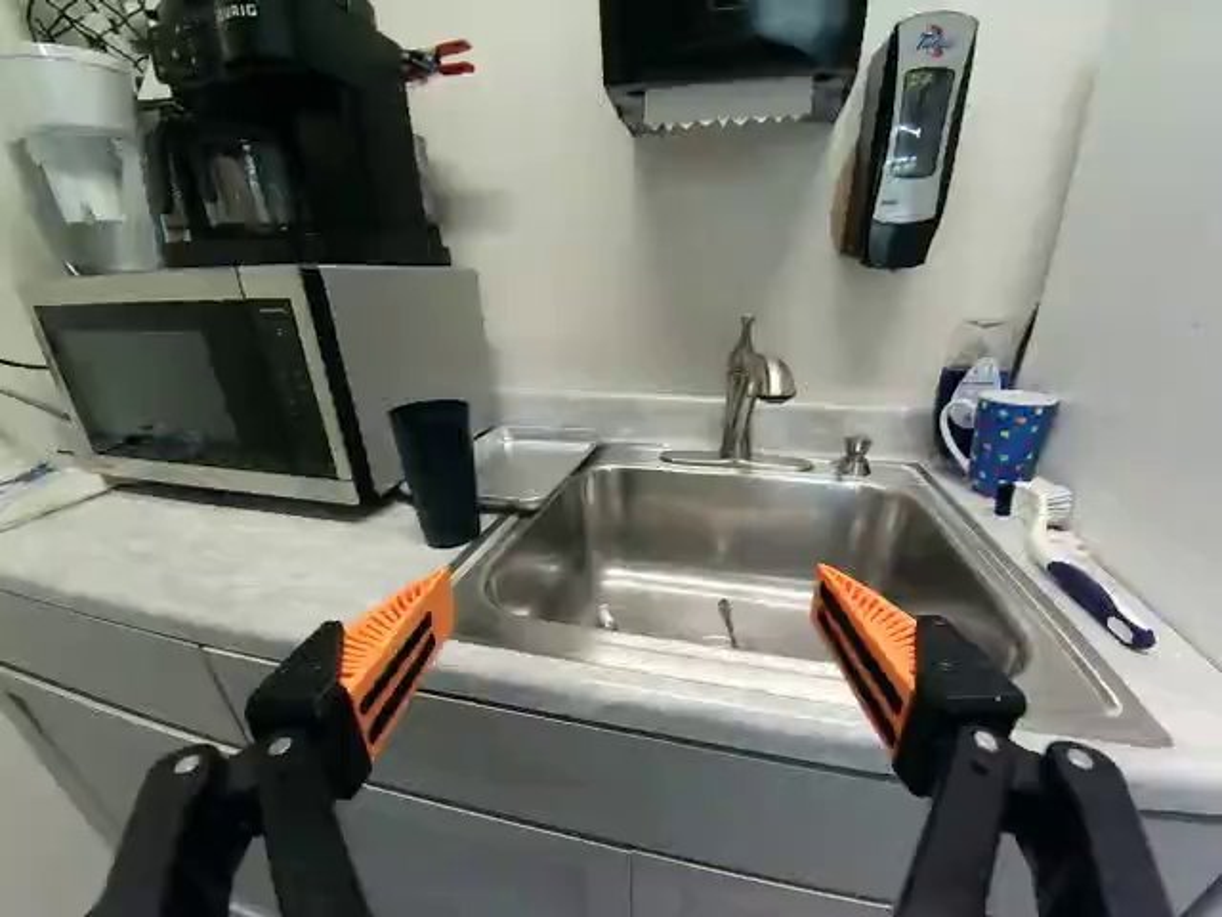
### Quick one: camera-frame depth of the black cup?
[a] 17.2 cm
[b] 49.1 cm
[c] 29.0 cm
b

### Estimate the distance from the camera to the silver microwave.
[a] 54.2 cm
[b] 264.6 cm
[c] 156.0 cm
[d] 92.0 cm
a

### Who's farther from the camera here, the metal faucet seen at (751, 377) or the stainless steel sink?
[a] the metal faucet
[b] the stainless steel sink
b

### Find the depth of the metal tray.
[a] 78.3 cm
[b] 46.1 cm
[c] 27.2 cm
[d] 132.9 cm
a

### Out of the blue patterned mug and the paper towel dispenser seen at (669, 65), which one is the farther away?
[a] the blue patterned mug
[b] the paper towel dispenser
a

